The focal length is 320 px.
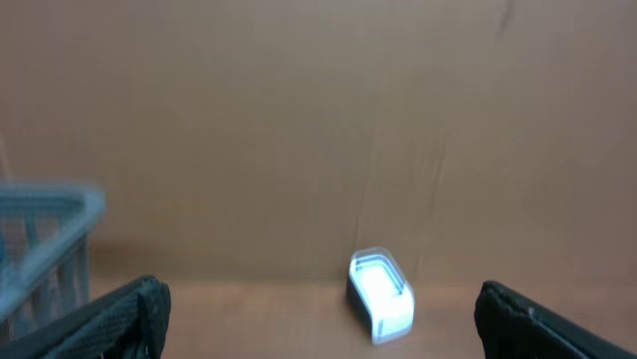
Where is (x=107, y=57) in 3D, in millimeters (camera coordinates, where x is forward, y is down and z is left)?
(497, -190, 329)

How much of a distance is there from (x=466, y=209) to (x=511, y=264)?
208mm

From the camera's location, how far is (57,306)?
30.6 cm

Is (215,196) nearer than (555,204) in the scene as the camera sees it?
Yes

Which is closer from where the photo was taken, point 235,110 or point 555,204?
point 235,110

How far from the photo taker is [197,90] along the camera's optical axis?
0.527 m

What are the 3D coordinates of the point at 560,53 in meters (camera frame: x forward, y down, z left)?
(0.548, -0.216, -0.412)

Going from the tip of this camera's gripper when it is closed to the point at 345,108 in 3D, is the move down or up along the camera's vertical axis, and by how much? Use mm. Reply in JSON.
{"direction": "up", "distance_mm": 156}

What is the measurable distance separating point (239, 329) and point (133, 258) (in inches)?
11.28

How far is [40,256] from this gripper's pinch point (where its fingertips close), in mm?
263

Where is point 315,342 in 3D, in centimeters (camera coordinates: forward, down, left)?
(51.8, 26.1, 0.8)

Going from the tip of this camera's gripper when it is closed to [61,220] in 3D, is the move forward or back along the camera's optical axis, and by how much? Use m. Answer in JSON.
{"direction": "forward", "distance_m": 0.240}

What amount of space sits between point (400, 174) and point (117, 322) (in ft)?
1.906

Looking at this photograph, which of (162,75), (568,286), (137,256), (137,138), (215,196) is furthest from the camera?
(568,286)

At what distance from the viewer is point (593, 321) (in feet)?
2.011

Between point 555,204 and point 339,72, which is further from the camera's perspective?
point 555,204

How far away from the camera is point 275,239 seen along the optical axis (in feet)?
2.155

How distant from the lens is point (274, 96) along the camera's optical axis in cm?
53.8

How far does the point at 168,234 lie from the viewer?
2.080 feet

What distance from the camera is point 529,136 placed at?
0.608 metres

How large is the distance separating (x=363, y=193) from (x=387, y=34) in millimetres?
284

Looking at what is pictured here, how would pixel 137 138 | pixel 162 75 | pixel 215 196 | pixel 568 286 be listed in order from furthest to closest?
pixel 568 286 → pixel 215 196 → pixel 137 138 → pixel 162 75

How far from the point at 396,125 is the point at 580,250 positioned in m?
0.564

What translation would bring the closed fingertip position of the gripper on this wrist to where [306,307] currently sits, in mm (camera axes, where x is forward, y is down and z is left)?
(491, 198, 24)

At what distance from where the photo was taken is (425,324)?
57.3 centimetres

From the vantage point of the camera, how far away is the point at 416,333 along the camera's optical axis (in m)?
0.553

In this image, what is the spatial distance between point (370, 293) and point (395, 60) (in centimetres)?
39.0
